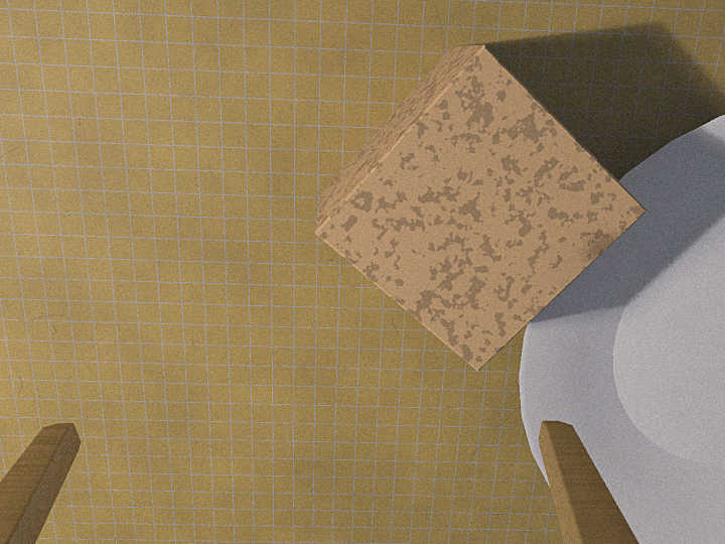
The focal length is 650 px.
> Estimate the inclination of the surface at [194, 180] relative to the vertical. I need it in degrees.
90
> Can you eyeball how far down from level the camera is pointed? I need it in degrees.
71
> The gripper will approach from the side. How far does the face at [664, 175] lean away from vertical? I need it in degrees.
65
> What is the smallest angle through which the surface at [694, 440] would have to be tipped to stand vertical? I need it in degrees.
90
